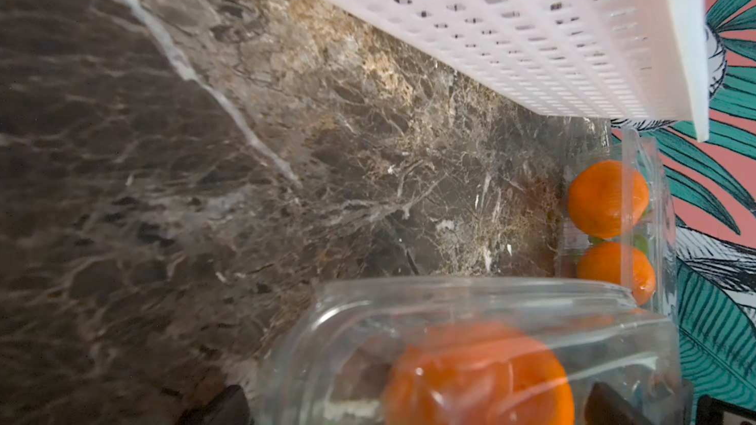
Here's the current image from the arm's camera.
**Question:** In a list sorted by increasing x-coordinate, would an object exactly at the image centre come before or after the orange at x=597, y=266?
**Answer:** before

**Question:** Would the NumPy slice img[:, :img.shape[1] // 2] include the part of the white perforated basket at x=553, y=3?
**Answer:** no

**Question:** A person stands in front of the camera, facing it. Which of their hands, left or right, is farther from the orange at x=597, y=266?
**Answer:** right

